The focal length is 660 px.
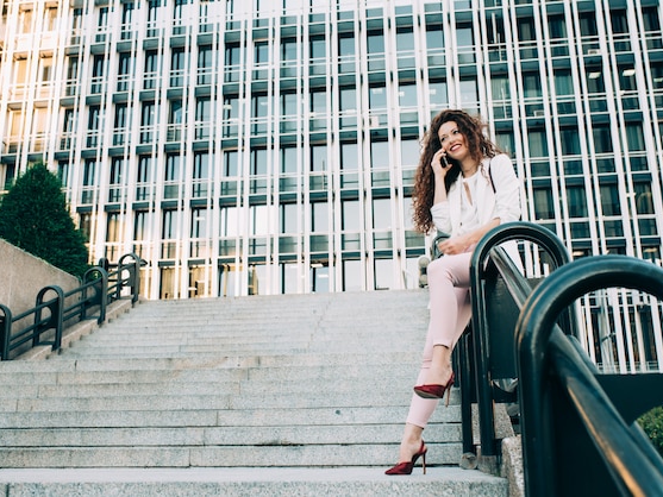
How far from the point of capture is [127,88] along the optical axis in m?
31.3

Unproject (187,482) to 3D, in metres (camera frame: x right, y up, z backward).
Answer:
(-0.61, -1.00, -2.81)

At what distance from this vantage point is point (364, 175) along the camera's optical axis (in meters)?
28.7

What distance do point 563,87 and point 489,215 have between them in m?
28.4

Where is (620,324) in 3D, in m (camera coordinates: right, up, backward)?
(10.39, -2.72, -23.98)

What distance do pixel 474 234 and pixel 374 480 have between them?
4.11ft

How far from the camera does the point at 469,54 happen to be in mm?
29766

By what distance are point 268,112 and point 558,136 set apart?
1278 centimetres

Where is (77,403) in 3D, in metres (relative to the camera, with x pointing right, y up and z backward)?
(-1.85, -1.14, -4.81)

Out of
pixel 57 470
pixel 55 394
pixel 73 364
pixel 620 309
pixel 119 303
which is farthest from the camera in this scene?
pixel 620 309

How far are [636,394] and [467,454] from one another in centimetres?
189

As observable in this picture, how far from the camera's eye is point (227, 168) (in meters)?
30.1

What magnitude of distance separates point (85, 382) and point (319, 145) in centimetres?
2497

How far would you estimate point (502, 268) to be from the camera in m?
2.63

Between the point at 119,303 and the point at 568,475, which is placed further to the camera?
the point at 119,303

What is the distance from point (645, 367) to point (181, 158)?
20643 mm

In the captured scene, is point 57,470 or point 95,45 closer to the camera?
point 57,470

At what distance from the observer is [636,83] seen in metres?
28.6

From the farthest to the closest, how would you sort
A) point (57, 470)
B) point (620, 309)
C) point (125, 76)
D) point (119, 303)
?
point (125, 76) → point (620, 309) → point (119, 303) → point (57, 470)

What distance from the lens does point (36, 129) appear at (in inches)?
1247

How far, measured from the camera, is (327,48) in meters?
30.7

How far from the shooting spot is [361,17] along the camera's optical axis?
30.8m

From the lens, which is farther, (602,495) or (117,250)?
(117,250)
